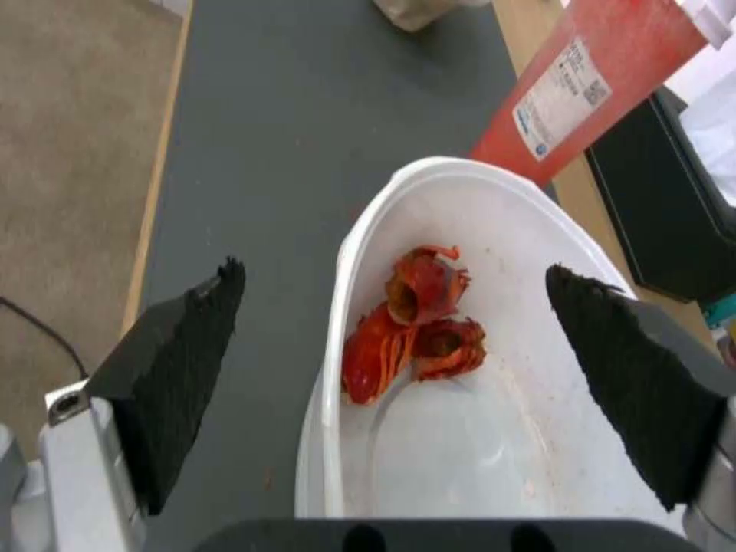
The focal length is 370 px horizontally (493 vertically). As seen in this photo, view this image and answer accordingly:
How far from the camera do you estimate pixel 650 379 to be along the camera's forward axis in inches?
3.30

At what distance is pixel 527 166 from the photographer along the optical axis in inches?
11.65

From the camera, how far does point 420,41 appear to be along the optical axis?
0.416 m

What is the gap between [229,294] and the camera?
10.7cm

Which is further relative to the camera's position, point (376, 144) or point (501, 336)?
point (376, 144)

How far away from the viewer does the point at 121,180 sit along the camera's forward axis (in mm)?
973

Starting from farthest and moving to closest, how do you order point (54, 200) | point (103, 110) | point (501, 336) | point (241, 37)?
point (103, 110) > point (54, 200) > point (241, 37) > point (501, 336)

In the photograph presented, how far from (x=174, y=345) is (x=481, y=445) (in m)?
0.215

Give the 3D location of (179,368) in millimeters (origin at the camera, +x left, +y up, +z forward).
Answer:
(42, -15, 83)

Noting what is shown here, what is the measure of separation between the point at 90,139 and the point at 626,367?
4.024 feet

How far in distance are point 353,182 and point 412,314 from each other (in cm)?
11.3

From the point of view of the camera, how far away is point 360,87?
0.333 m

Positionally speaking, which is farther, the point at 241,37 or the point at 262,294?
the point at 241,37

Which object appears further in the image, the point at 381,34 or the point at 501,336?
the point at 381,34

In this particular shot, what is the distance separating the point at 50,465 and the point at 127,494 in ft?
0.047

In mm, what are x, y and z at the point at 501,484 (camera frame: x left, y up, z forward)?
(-87, -102, 241)

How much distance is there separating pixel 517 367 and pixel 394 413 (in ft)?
0.297

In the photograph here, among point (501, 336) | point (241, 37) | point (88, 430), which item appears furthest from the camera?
point (241, 37)

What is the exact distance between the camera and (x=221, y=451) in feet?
0.580

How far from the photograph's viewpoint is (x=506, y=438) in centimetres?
25.2

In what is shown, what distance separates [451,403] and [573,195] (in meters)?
0.323

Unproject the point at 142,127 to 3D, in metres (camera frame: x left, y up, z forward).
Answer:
(0.645, 0.318, 1.053)

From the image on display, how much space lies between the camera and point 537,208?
0.717 ft
